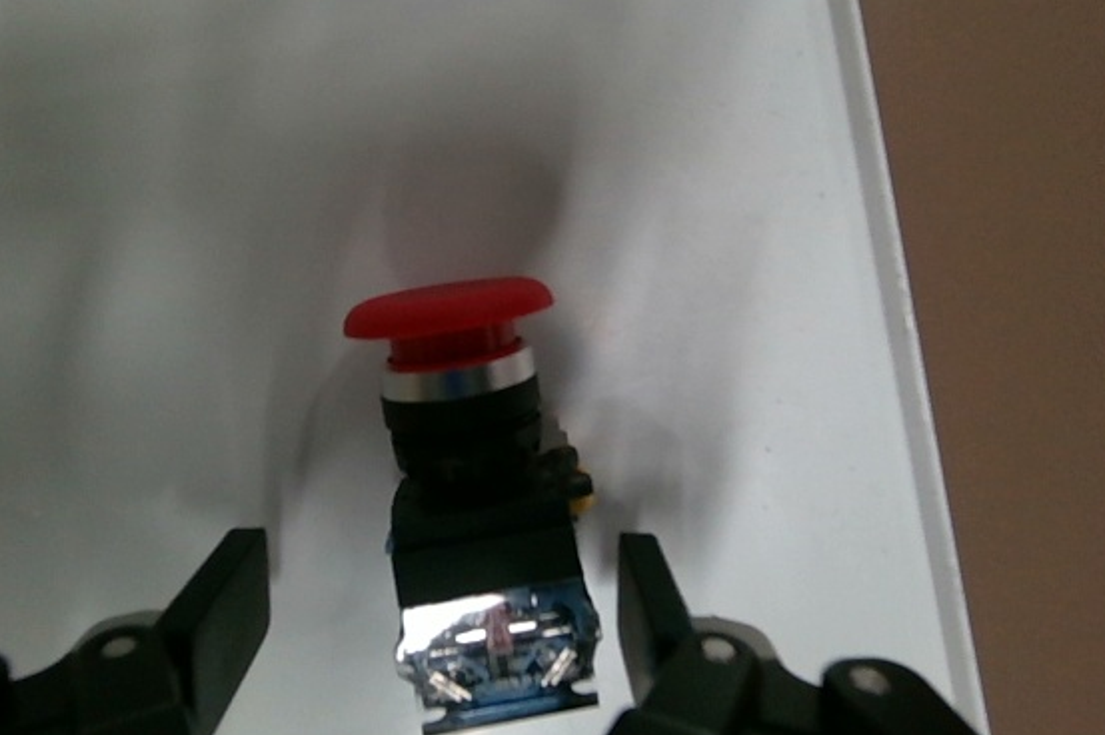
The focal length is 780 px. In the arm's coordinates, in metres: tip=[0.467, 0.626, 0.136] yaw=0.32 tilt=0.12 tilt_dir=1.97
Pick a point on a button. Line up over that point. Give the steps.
Button: pixel (466, 484)
Where the gripper would land: (449, 566)
Gap right in the image ~ 0.005 m
Gap up in the image ~ 0.025 m
Image right, in the arm's axes = (cos(yaw), sin(yaw)) = (cos(0.32), sin(0.32)) = (0.949, 0.315)
Image up, in the arm's axes = (-sin(yaw), cos(yaw)) = (-0.315, 0.949)
Move = gap right * image right + gap up * image up = 0.005 * (0.949, 0.315) + 0.025 * (-0.315, 0.949) = (-0.003, 0.025) m
Target = tip + move = (0.467, 0.626) + (-0.003, 0.025) = (0.464, 0.651) m
Distance to move = sqrt((-0.003)**2 + 0.025**2) = 0.025 m
Lined up before moving (within 0.02 m)? 0.025 >= 0.02, so no
